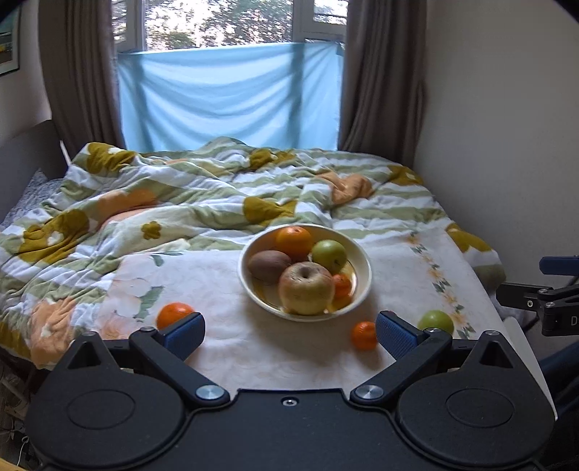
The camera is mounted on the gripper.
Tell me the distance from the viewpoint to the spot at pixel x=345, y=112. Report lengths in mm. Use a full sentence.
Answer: The estimated depth of the spot at pixel x=345, y=112 from the camera is 1316 millimetres.
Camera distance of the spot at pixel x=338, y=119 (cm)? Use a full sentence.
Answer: From the viewpoint of this photo, the spot at pixel x=338, y=119 is 138.6 centimetres away.
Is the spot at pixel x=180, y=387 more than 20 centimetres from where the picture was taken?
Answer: no
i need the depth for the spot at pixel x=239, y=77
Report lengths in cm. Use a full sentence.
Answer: The spot at pixel x=239, y=77 appears at a camera distance of 124.1 centimetres.
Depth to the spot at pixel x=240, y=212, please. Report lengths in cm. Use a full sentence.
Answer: The range from the camera to the spot at pixel x=240, y=212 is 81.3 centimetres.
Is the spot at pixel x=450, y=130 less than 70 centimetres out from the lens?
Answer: no
